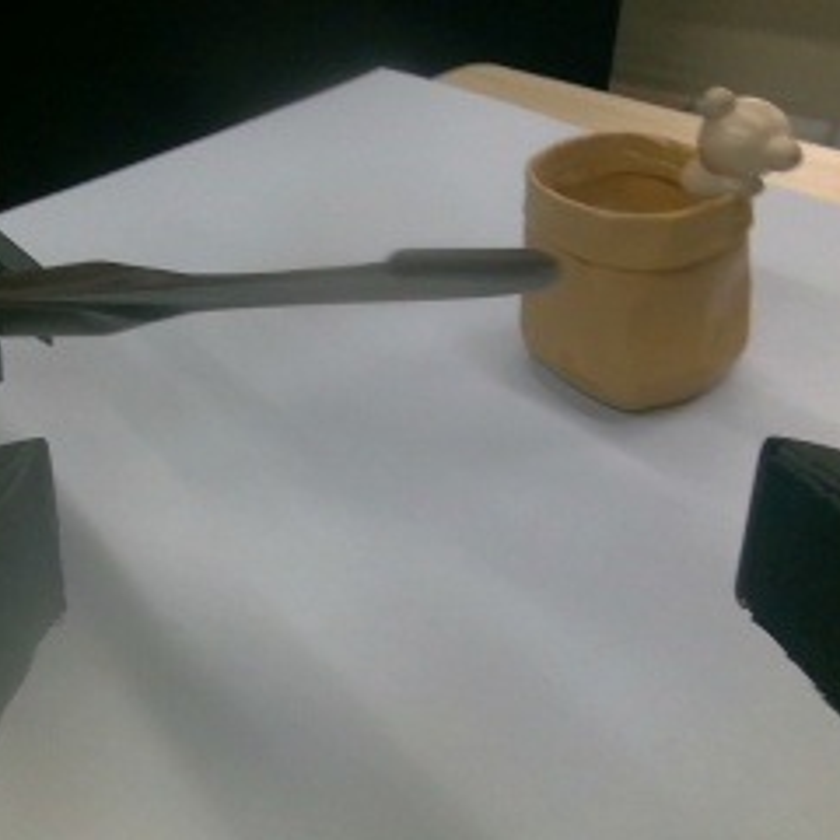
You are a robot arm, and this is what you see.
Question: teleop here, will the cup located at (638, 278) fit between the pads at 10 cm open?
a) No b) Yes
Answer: b

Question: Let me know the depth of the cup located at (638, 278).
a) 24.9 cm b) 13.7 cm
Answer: a

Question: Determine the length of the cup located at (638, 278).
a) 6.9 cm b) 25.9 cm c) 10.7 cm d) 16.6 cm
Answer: c

